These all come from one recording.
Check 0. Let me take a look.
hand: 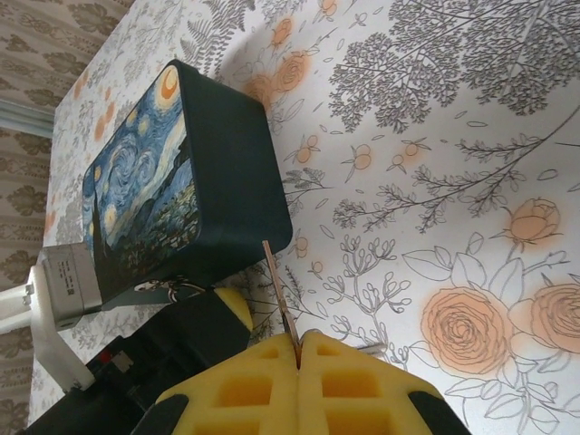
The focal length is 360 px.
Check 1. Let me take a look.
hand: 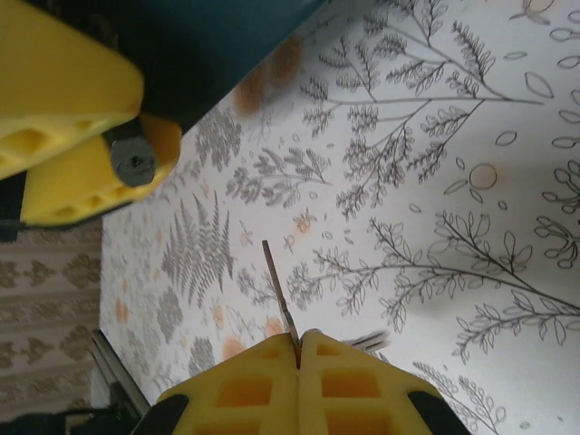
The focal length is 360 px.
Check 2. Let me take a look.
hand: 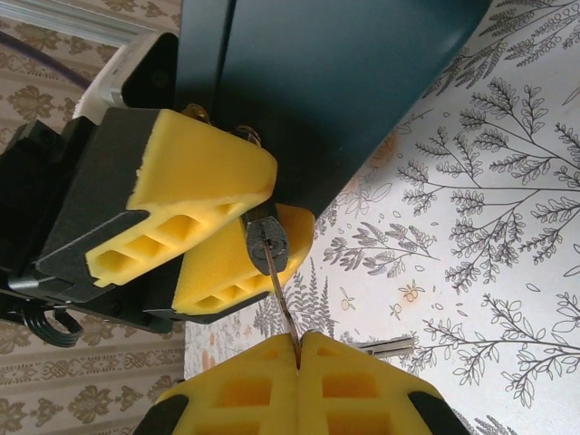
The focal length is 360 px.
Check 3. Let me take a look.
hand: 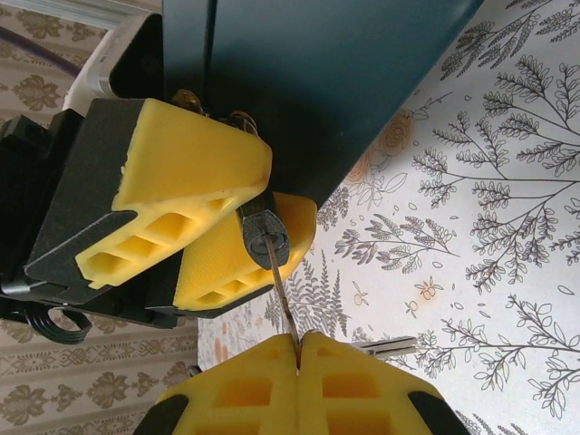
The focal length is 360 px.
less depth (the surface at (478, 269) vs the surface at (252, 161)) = surface at (252, 161)
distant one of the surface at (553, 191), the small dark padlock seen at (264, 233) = surface at (553, 191)
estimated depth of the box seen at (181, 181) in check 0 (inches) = 8
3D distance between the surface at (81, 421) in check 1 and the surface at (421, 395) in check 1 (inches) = 20
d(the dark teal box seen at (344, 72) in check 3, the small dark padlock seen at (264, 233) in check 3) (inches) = 2
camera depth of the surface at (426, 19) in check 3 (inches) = 3
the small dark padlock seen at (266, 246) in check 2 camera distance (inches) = 4
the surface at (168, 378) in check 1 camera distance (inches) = 14
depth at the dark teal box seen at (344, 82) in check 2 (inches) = 4
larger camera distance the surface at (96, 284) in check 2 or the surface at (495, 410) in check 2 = surface at (495, 410) in check 2
